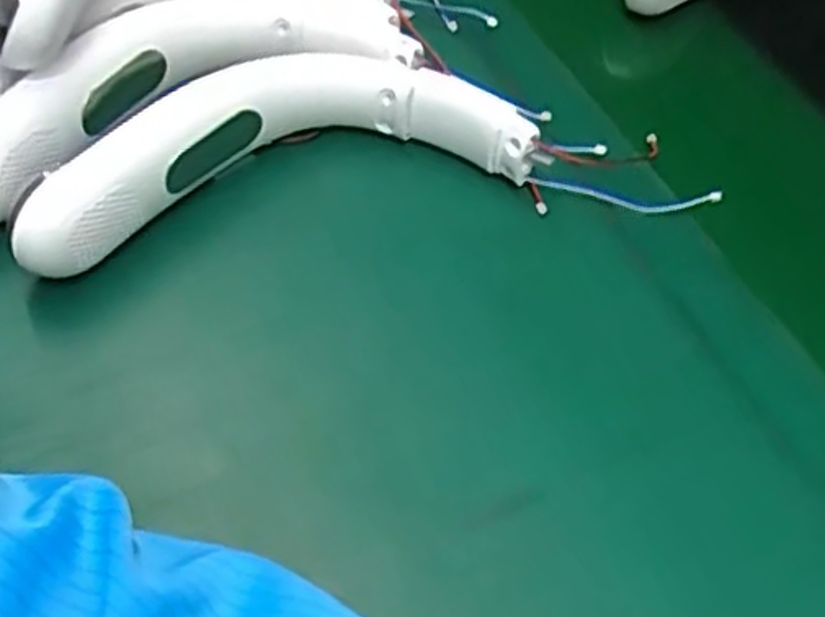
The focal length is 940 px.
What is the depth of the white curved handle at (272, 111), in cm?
45.2
